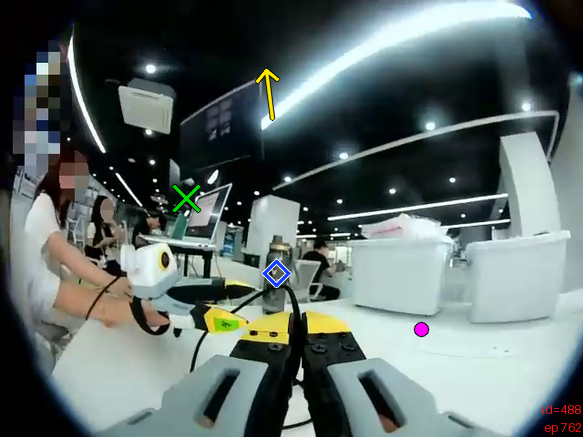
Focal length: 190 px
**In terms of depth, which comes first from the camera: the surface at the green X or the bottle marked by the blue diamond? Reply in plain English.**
The bottle marked by the blue diamond, by the look of it.

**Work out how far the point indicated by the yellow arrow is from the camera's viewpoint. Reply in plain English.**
Approximately 70.3 inches.

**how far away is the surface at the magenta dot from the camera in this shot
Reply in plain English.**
15.7 inches or so.

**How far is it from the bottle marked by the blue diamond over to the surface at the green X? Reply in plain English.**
I get 58.5 inches.

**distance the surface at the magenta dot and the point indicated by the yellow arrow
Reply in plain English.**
About 103.7 inches apart.

